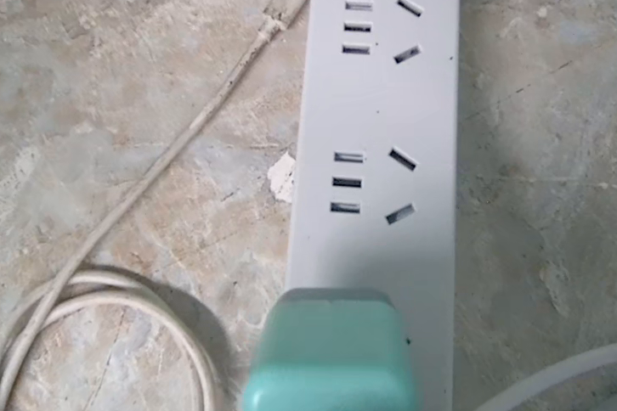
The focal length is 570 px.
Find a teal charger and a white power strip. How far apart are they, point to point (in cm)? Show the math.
Teal charger: pixel (331, 378), depth ~ 7.7 cm
White power strip: pixel (376, 176), depth ~ 15.1 cm
Difference in the image plane ~ 2.6 cm
Depth difference = 15.1 - 7.7 = 7.4 cm
Total distance = sqrt(difference in the image plane**2 + depth difference**2) = sqrt(2.6**2 + 7.4**2) = 7.8 cm
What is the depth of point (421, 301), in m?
0.142
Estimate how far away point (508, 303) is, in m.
0.172
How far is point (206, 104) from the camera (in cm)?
19.0
